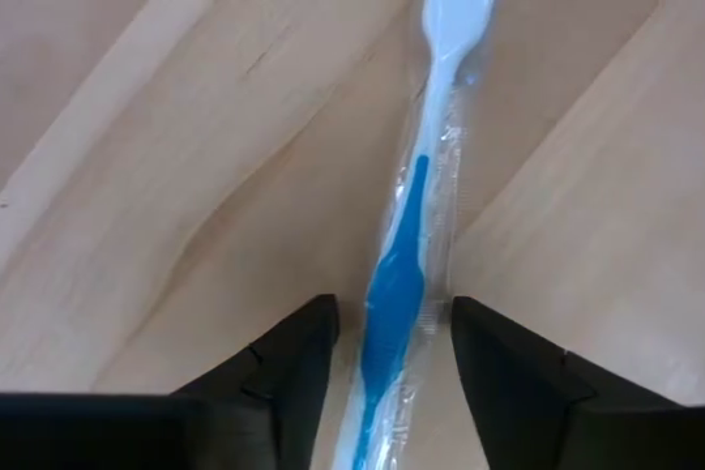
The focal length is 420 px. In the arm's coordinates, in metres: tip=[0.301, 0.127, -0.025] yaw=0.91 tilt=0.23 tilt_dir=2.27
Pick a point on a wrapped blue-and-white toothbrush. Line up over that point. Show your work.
Wrapped blue-and-white toothbrush: at (397, 281)
Where the gripper would land: (390, 312)
Gap right in the image ≈ 0.000 m
Gap up in the image ≈ 0.011 m
Image right, in the arm's axes = (cos(yaw), sin(yaw)) = (cos(0.91), sin(0.91)) = (0.614, 0.790)
Image up, in the arm's axes = (-sin(yaw), cos(yaw)) = (-0.790, 0.614)
Move = gap right × image right + gap up × image up = 0.000 × (0.614, 0.790) + 0.011 × (-0.790, 0.614) = (-0.009, 0.007) m
Goal = tip + move = (0.301, 0.127) + (-0.009, 0.007) = (0.292, 0.134) m
Length of the move = √((-0.009)² + 0.007²) = 0.011 m
Already lined up (within 0.02 m)? 0.011 < 0.02, so yes
